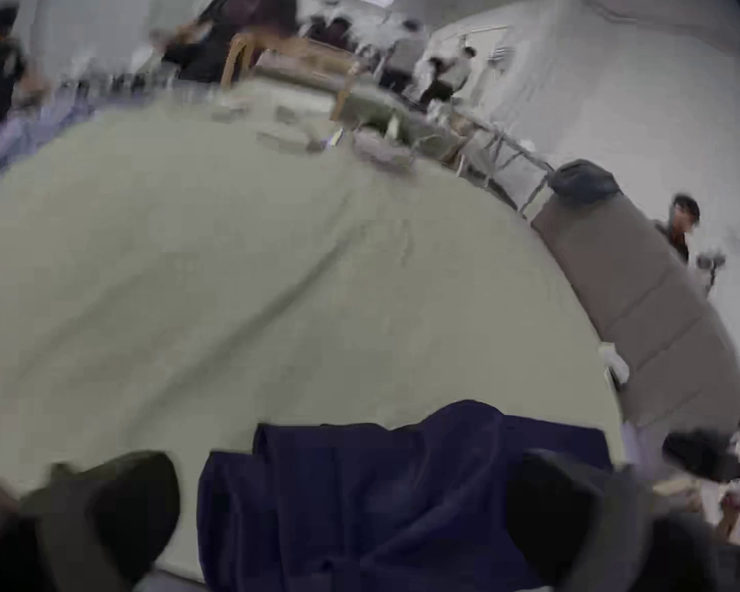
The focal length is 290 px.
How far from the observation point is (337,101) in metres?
1.066

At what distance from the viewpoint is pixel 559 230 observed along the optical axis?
0.989m

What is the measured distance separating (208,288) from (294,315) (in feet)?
0.293

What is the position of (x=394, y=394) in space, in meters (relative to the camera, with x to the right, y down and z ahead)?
(0.025, 0.097, 0.275)

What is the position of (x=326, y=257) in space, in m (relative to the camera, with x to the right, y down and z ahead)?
(-0.054, -0.049, 0.358)

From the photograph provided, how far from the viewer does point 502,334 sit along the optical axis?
45.2cm

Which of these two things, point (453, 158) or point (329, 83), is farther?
point (453, 158)

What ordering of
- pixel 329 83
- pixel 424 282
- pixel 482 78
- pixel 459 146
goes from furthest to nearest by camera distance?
pixel 482 78
pixel 459 146
pixel 329 83
pixel 424 282

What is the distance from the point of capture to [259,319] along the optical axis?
0.254m

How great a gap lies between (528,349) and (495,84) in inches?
161.06

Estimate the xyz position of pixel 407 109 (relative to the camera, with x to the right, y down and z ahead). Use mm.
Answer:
(306, -1420, 1913)

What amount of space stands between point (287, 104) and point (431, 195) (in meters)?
0.569

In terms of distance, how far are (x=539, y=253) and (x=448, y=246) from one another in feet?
2.107

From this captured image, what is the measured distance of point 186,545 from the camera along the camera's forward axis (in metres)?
0.111

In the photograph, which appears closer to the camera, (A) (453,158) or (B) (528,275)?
(B) (528,275)

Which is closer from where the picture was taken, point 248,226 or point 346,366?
point 346,366

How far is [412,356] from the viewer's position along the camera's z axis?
0.319 m

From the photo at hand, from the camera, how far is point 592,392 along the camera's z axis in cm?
52.8

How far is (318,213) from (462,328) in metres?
0.270

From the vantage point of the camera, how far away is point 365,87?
6.542 ft

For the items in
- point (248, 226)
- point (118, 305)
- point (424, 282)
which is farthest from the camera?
point (424, 282)

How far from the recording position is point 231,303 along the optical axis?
0.250 m

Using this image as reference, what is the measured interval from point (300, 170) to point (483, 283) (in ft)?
1.309
